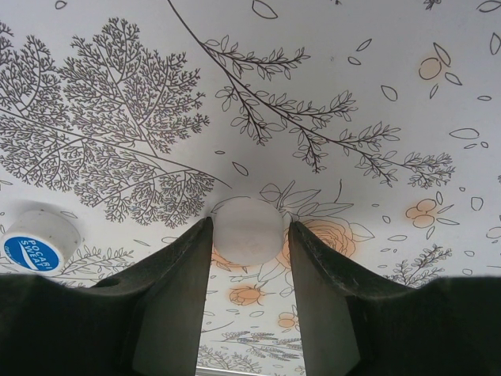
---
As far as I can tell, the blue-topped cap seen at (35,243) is 14.2 centimetres from the camera.
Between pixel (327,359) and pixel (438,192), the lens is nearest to pixel (327,359).
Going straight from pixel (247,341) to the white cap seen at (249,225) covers 11.8 centimetres.
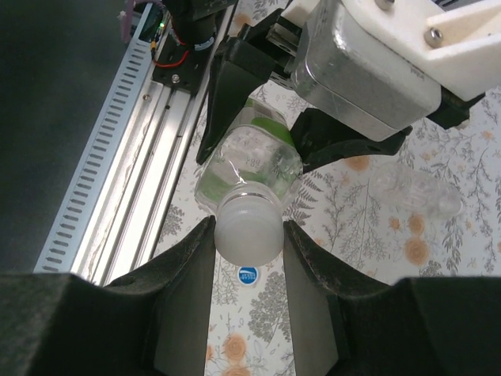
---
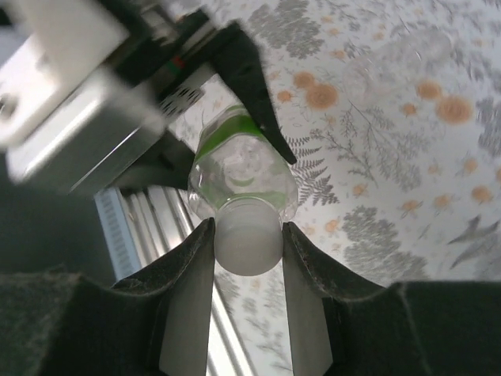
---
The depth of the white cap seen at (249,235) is 13.4 centimetres.
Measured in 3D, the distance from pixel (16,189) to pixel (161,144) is 52.4 centimetres.
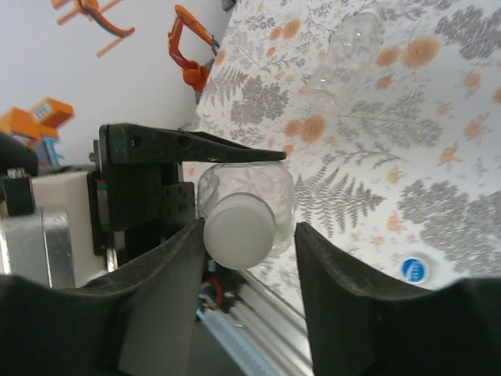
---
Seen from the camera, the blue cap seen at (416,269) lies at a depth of 32.8 centimetres.
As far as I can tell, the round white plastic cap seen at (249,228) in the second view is 14.1 centimetres from the camera.
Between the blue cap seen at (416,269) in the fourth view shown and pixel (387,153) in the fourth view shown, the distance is 14.5 centimetres.
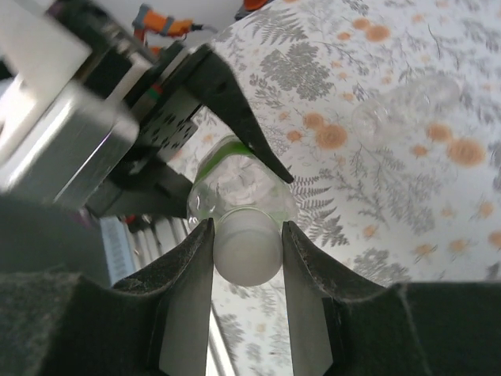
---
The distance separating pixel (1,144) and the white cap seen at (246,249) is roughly 9.3 centimetres.
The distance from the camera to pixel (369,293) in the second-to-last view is 6.3 centimetres.
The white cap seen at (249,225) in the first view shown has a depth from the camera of 13.8 centimetres.
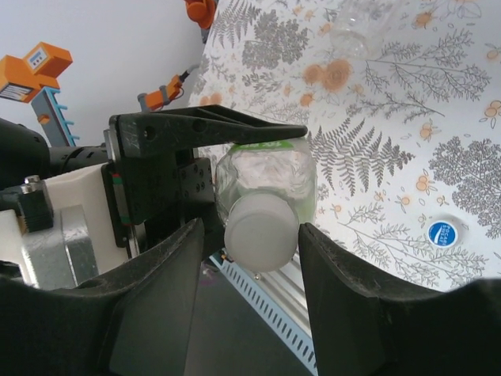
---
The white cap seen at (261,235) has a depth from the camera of 13.1 centimetres.
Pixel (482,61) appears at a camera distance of 31.2 centimetres.
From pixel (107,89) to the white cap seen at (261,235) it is 66.1 centimetres.
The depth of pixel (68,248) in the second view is 39.6 centimetres.
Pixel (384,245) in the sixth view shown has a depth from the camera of 37.2 centimetres.
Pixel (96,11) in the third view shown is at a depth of 7.2 centimetres.
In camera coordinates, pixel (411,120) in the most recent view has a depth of 35.9 centimetres.
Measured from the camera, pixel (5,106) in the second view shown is 42.0 centimetres away.
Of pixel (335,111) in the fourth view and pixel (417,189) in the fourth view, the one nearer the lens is pixel (417,189) in the fourth view.
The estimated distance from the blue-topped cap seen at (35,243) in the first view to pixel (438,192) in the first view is 18.2 centimetres.
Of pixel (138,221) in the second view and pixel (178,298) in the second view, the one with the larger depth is pixel (138,221) in the second view.
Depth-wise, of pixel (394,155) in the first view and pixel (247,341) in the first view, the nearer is pixel (394,155) in the first view.
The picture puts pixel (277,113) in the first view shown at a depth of 11.5 centimetres.
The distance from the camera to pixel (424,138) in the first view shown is 11.9 centimetres.
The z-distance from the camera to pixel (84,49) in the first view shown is 10.4 centimetres.
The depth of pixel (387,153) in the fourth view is 39.3 centimetres.
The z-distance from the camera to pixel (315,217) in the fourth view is 44.9 centimetres.
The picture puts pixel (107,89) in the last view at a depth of 66.6 centimetres.
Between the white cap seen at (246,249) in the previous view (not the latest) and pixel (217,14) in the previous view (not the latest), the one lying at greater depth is pixel (217,14) in the previous view (not the latest).
